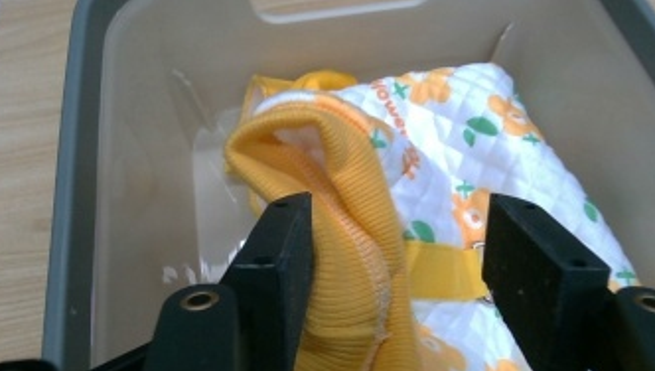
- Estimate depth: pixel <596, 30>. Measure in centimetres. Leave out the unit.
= 16.3
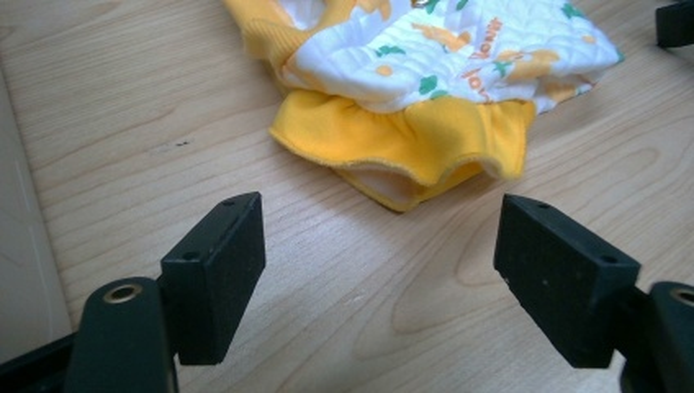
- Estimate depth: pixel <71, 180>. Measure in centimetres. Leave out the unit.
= 13.6
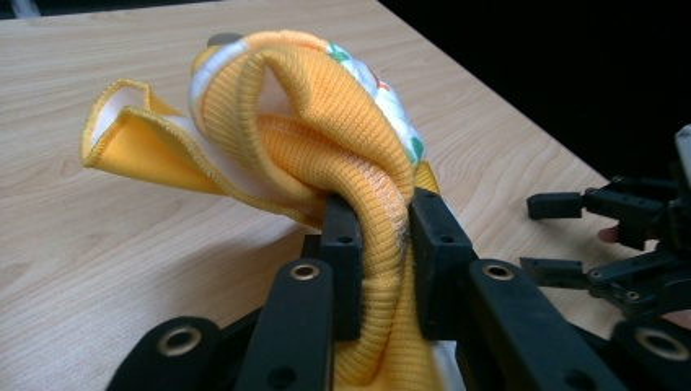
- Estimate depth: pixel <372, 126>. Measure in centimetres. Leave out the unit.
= 9.1
